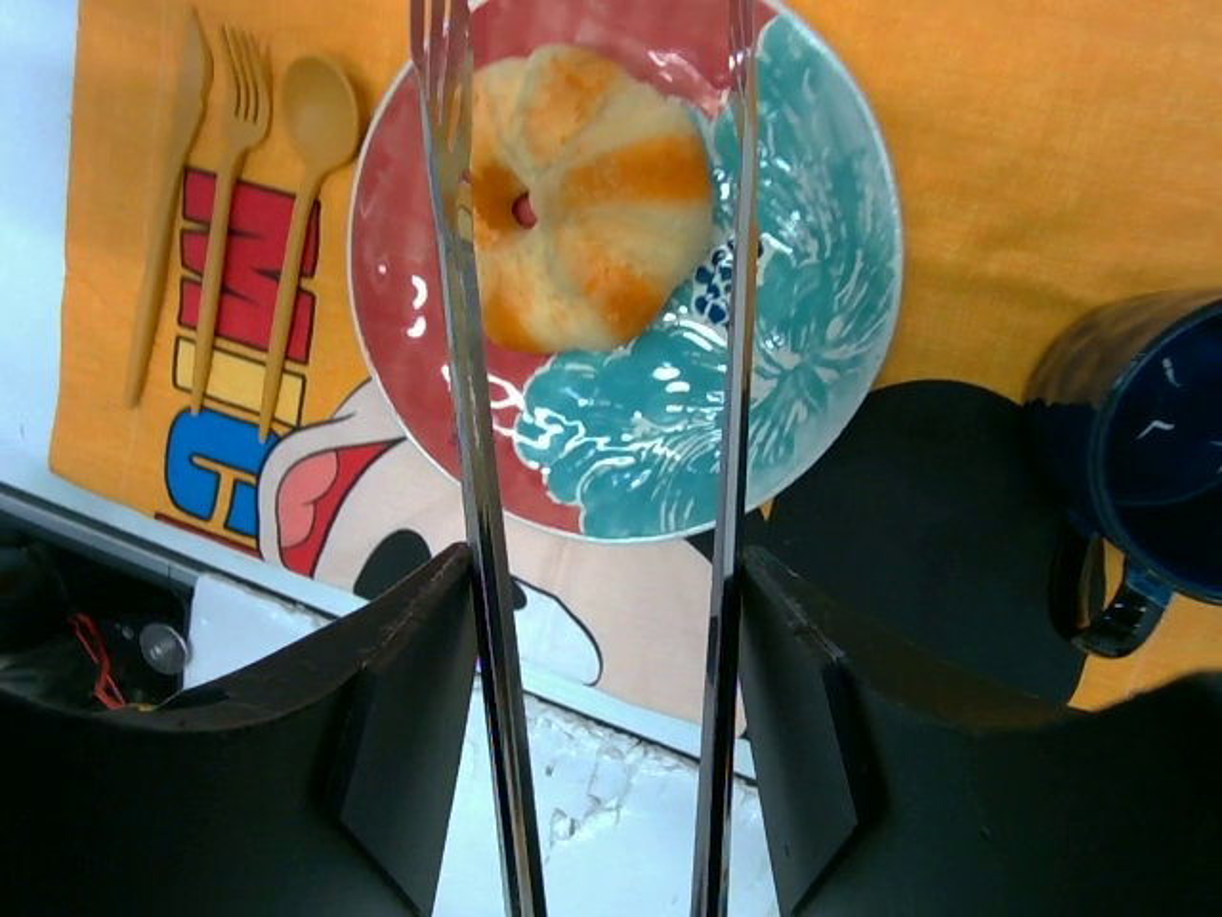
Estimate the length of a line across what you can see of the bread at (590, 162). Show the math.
Physical span ≈ 10.3 cm
Edge pixels: (584, 50), (601, 349)
Span in pixels = √((601 − 584)² + (349 − 50)²) = 299 px
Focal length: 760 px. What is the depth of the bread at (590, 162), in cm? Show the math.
Distance from the camera = focal length × physical span ÷ span in pixels = 760 × 10.3 ÷ 299 = 26.2 cm
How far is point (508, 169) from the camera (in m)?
0.280
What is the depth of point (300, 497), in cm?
37.3
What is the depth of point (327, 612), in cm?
38.8
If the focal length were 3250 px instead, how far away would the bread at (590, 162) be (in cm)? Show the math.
Distance from the camera = focal length × physical span ÷ span in pixels = 3250 × 10.3 ÷ 299 = 112.0 cm
